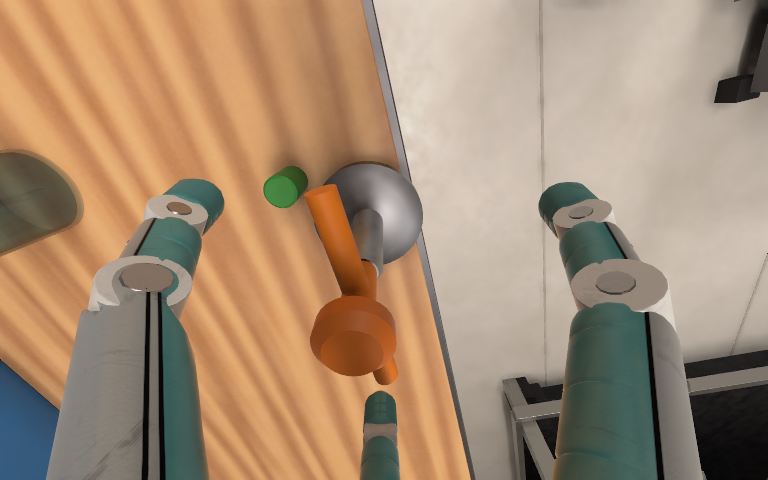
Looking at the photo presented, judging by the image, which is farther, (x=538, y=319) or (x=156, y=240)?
(x=538, y=319)

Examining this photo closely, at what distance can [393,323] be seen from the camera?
136 mm

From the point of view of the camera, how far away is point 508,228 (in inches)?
47.24

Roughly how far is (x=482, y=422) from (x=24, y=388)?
197.6cm

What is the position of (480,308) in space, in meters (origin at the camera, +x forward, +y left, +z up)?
(1.381, -0.462, -0.328)

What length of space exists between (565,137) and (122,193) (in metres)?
1.234

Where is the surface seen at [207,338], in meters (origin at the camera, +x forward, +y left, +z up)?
(0.356, 0.218, -0.122)

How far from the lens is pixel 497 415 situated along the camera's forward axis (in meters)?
1.732

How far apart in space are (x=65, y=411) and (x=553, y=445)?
2241 mm

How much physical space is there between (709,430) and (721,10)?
6.774 feet

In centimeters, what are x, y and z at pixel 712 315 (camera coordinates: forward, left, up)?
(140.6, -160.3, -36.8)

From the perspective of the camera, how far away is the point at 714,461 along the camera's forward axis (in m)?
1.744

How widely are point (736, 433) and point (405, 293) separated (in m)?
2.564

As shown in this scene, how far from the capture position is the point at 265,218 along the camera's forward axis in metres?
0.288

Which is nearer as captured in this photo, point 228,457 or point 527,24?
point 228,457

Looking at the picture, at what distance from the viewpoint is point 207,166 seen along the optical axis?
26.5 cm

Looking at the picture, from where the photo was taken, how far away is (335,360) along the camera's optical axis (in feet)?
0.424

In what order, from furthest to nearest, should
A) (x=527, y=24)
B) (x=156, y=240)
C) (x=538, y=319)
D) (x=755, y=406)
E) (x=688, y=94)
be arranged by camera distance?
(x=755, y=406) > (x=538, y=319) > (x=688, y=94) > (x=527, y=24) > (x=156, y=240)

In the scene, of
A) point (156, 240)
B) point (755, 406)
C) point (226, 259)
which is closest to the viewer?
point (156, 240)

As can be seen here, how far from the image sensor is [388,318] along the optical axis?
0.132 m

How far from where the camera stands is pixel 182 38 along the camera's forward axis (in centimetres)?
22.3

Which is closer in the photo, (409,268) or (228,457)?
(409,268)

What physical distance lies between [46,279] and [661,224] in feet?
5.778
